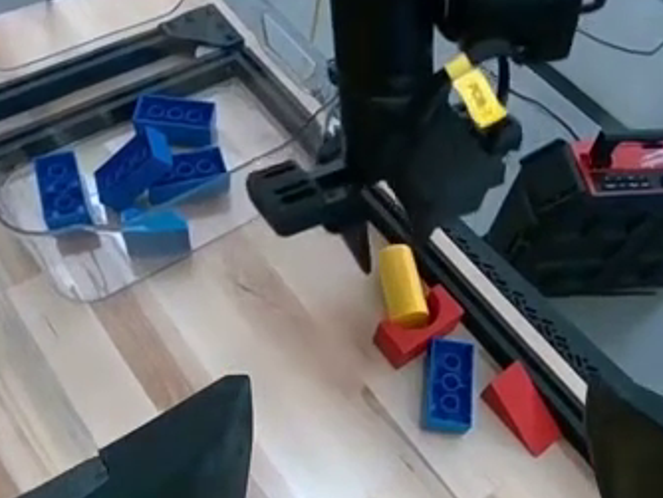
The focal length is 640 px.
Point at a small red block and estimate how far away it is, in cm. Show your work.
Location: (513, 397)
Endpoints: (497, 375), (551, 444)
Size in pixels = sqrt((551 - 497)^2 + (444 - 375)^2) = 88 px
Actual size: about 6.4 cm
Distance = focal length * actual size / size in pixels = 640 * 6.4 / 88 = 46.5 cm
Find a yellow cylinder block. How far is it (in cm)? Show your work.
Location: (397, 270)
Endpoints: (393, 244), (410, 326)
Size in pixels = sqrt((410 - 393)^2 + (326 - 244)^2) = 84 px
Actual size: about 6.6 cm
Distance = focal length * actual size / size in pixels = 640 * 6.6 / 84 = 50.3 cm
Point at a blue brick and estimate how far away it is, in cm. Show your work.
Location: (451, 354)
Endpoints: (445, 430), (453, 339)
Size in pixels = sqrt((453 - 445)^2 + (430 - 339)^2) = 91 px
Actual size: about 6.8 cm
Distance = focal length * actual size / size in pixels = 640 * 6.8 / 91 = 47.8 cm
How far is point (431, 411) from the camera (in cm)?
44.6
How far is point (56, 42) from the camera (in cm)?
58.7
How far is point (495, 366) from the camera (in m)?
0.490
